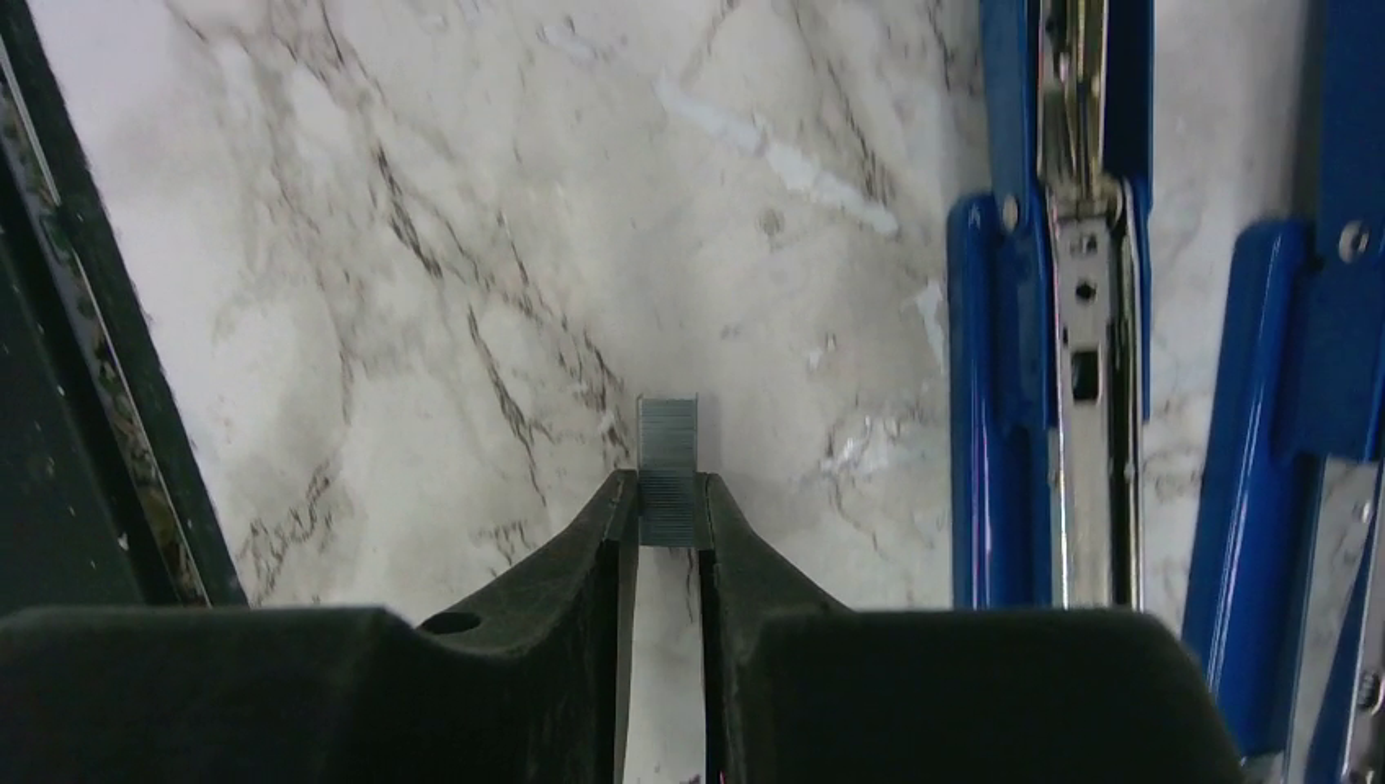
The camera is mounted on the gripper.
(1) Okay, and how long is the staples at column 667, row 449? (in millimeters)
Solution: Around 33 millimeters, longest side.
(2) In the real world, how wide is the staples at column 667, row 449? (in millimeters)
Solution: I'd estimate 13 millimeters.
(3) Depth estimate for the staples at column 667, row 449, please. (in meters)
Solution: 0.16 meters from the camera.
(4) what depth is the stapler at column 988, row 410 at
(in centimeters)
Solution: It's 15 centimeters away.
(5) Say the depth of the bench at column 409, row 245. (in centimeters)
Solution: I'd say 16 centimeters.
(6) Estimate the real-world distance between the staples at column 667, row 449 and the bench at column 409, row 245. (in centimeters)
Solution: Roughly 7 centimeters.
